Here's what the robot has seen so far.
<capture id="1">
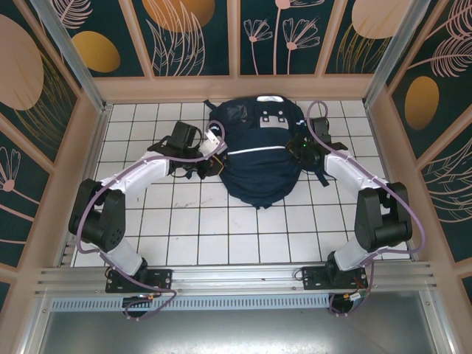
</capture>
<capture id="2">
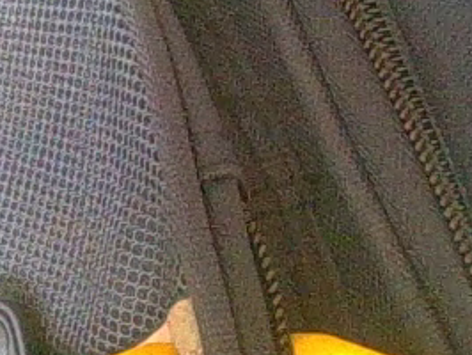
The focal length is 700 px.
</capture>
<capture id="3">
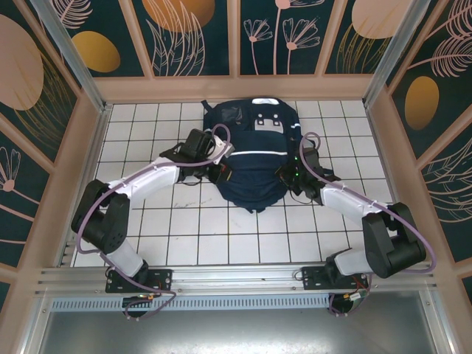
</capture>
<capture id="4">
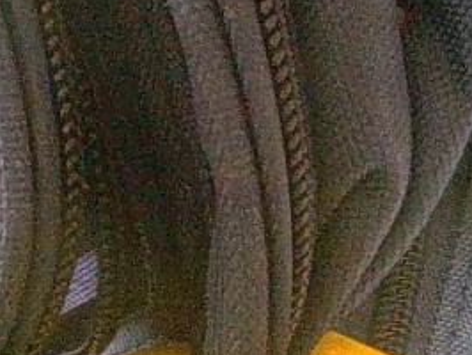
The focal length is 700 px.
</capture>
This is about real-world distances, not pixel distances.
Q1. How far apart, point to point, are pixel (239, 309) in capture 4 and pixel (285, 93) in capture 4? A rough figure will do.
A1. Approximately 2 cm

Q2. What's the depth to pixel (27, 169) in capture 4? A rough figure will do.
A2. Approximately 7 cm

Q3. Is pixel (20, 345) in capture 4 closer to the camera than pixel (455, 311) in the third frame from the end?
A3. Yes

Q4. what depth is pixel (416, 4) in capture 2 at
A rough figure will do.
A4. Approximately 12 cm

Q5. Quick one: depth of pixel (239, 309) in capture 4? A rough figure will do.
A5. Approximately 7 cm

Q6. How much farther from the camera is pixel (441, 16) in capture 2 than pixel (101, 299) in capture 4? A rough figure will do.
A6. 4 cm

